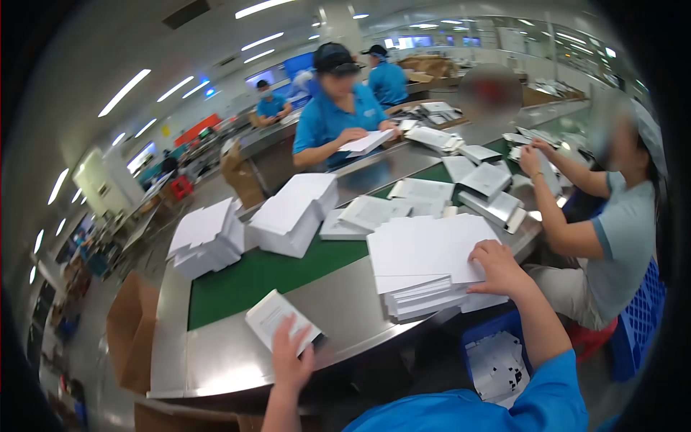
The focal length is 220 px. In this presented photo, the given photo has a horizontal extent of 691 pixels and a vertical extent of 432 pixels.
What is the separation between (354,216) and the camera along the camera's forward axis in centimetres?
66.4

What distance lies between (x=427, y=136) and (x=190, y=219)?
1.076 metres

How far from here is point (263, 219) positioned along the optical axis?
0.690m

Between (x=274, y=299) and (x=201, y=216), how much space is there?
16.64 inches

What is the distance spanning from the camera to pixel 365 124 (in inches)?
35.43

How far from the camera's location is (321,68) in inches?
28.25

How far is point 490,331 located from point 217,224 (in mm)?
1285

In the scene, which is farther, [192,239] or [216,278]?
[216,278]

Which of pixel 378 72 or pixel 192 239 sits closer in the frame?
pixel 192 239

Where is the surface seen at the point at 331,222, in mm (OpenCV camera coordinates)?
(-18, -23, 709)

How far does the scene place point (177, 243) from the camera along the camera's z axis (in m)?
0.650

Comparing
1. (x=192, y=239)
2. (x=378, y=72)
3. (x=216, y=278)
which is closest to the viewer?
(x=192, y=239)

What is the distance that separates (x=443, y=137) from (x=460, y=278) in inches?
29.81

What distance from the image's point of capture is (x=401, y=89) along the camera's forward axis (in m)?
1.702

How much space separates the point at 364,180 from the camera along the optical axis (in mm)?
1047

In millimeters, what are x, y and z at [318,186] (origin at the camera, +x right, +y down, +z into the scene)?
(-65, -145, 738)

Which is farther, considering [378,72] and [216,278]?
[378,72]

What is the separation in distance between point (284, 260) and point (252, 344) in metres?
0.299

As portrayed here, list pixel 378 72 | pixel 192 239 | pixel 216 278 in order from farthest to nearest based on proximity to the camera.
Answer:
pixel 378 72 > pixel 216 278 > pixel 192 239

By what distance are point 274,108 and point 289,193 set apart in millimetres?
2161

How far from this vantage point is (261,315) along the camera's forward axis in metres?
0.514

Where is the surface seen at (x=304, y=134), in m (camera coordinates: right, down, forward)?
(-0.147, -0.420, 0.901)

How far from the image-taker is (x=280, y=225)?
0.651 m
